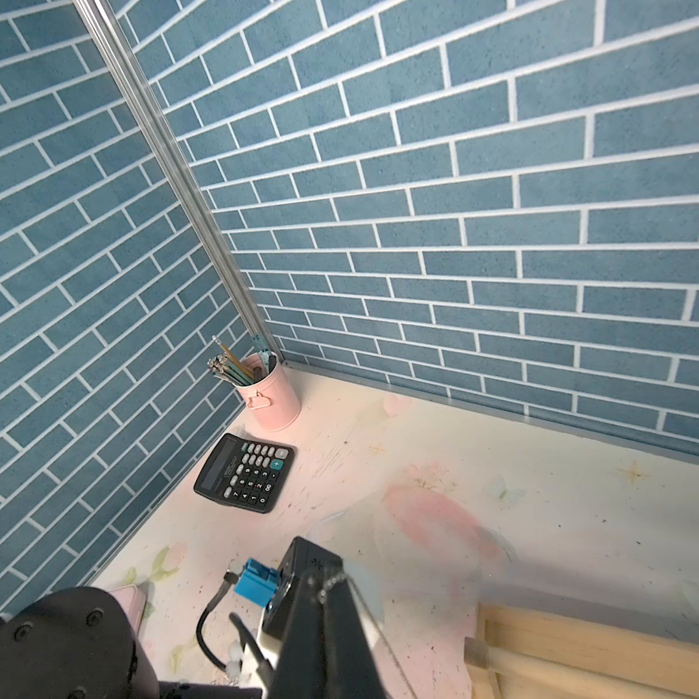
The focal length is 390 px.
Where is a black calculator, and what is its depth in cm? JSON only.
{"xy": [241, 479], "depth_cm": 67.2}
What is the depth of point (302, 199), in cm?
59.9
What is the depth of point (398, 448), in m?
0.634
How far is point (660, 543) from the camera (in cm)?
42.6
